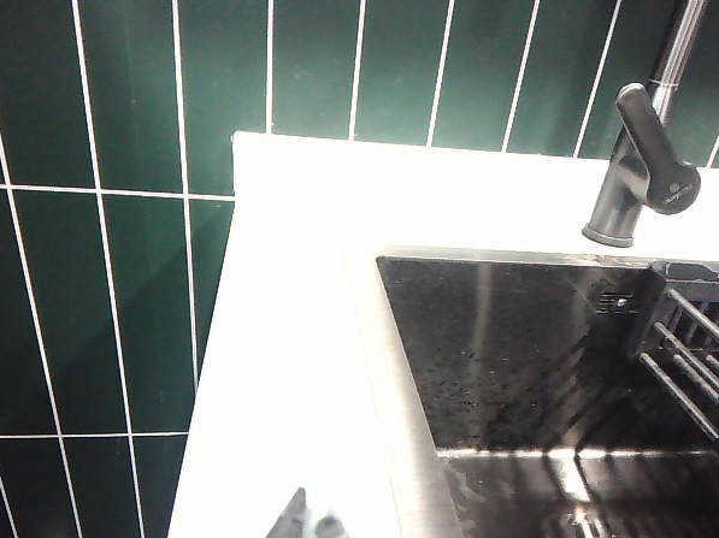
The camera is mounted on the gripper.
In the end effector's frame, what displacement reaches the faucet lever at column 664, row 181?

0.235 m to the right, 0.052 m down, 0.348 m forward.

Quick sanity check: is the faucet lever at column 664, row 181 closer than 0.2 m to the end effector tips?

No.

